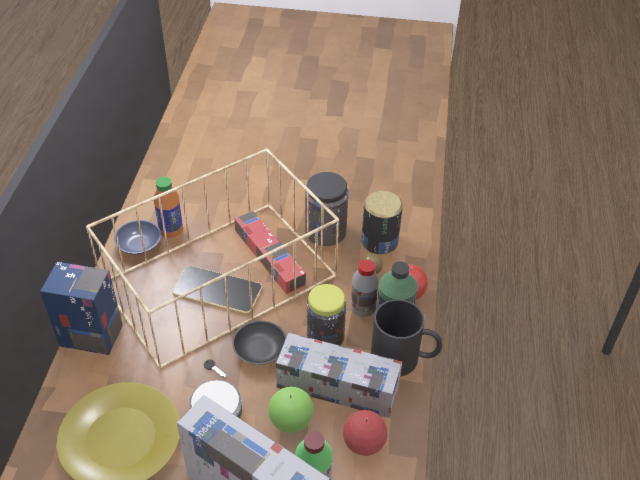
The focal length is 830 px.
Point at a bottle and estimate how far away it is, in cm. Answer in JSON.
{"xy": [364, 289], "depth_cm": 147.6}
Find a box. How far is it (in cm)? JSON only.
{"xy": [82, 307], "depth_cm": 137.5}
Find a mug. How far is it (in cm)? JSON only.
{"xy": [401, 324], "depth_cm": 146.3}
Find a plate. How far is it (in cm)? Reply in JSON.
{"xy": [118, 433], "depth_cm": 135.1}
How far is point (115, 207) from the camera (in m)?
2.184
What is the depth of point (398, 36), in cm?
219.2
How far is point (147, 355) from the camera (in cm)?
146.4
